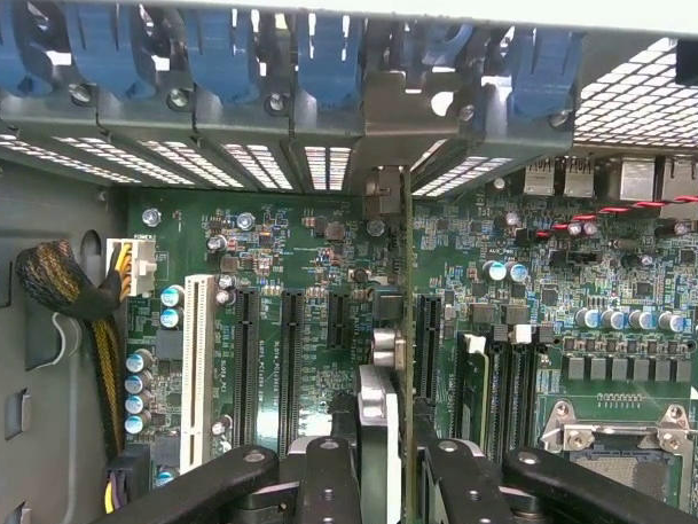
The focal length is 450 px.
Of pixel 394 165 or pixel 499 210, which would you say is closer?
pixel 394 165

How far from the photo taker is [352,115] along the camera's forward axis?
9.8cm

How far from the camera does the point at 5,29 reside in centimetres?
8.1

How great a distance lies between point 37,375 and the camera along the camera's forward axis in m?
0.156

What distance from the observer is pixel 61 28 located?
89 millimetres

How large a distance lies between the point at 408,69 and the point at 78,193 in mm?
143

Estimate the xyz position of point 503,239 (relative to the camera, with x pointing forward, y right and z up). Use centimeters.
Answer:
(21.1, 7.3, 1.1)

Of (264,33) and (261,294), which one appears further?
(261,294)

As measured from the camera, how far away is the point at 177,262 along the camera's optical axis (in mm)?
205

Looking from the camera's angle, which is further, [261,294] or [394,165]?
[261,294]

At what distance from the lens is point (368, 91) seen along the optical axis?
0.097 m

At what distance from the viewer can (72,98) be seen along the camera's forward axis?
9.4 cm

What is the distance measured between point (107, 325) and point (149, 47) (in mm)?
132

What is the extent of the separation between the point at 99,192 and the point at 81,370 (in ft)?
0.244

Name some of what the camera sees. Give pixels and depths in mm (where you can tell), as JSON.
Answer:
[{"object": "motherboard", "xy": [558, 280], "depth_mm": 213}, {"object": "blue clips", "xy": [331, 51], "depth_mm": 83}, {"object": "gpu", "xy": [406, 326]}]

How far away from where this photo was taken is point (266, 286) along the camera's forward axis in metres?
0.207

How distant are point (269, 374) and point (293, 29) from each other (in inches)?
6.21

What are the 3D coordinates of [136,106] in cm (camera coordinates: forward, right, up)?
(9.6, -4.5, 3.3)
